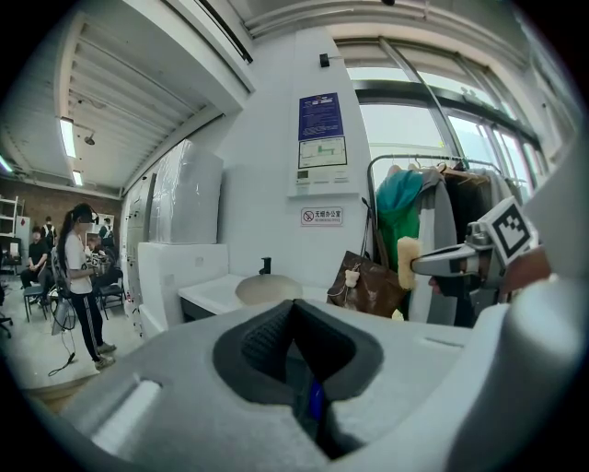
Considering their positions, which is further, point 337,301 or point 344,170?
point 344,170

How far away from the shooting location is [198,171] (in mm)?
794

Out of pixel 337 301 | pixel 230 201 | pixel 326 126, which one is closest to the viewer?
pixel 337 301

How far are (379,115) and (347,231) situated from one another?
131.2cm

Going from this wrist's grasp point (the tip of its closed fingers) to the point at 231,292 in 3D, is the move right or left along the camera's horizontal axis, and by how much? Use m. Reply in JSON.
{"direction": "left", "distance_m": 0.334}

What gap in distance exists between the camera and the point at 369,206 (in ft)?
2.20

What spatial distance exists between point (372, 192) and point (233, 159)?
3.629 feet

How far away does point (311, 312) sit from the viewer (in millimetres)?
84

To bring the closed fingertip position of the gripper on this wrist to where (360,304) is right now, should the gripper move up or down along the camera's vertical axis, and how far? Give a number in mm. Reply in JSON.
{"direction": "down", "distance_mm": 257}

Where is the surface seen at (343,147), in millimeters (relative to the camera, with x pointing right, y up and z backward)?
(309, 528, -742)

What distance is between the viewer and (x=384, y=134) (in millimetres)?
987

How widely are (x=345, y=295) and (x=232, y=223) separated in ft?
2.95

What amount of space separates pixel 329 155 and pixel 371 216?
0.44m

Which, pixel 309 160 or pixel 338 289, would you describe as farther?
pixel 309 160

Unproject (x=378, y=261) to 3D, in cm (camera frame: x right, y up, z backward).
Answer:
(41.3, -13.5, -60.1)

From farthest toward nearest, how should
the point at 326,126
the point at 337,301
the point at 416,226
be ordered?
1. the point at 326,126
2. the point at 337,301
3. the point at 416,226

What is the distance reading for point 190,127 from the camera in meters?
1.34

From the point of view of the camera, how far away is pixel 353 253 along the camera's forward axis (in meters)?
0.69

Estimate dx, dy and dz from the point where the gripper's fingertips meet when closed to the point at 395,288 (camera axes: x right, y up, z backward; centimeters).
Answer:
(39.3, -16.1, -34.3)

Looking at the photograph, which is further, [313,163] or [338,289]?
[313,163]

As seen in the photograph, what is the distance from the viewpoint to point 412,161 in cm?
59.5

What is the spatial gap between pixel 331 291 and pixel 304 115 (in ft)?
3.92

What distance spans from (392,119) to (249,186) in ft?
4.97

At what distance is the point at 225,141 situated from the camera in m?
1.13

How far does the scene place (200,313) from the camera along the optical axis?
524mm

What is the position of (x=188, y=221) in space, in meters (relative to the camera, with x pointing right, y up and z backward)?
(-0.654, 0.073, -0.747)

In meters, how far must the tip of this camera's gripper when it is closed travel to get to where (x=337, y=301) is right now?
0.63
